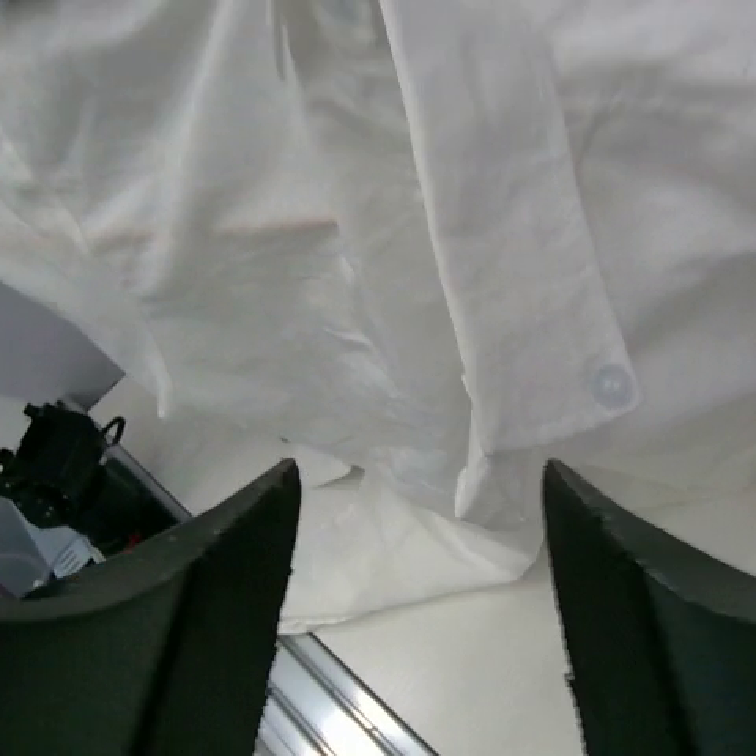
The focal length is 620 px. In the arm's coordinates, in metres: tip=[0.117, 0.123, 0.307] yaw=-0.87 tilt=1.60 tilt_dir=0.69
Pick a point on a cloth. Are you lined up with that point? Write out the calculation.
Cloth: pixel (451, 244)
Going straight down, the gripper lands at: (607, 736)
Error right in the picture ≈ 0.012 m, ignoring height (the point only appears left of the landing spot because of the viewpoint)
Error up in the picture ≈ 0.076 m
Picture right, in the arm's axes = (cos(yaw), sin(yaw)) = (cos(-0.87), sin(-0.87)) = (0.645, -0.764)
Picture up, in the arm's axes = (-sin(yaw), cos(yaw)) = (0.764, 0.645)
Move = error right × picture right + error up × picture up = 0.012 × (0.645, -0.764) + 0.076 × (0.764, 0.645) = (0.066, 0.040) m
Target = tip + move = (0.117, 0.123) + (0.066, 0.040) = (0.183, 0.163) m
Distance to move = √(0.066² + 0.040²) = 0.077 m
Lined up (within 0.02 m)? 0.077 ≥ 0.02, so no
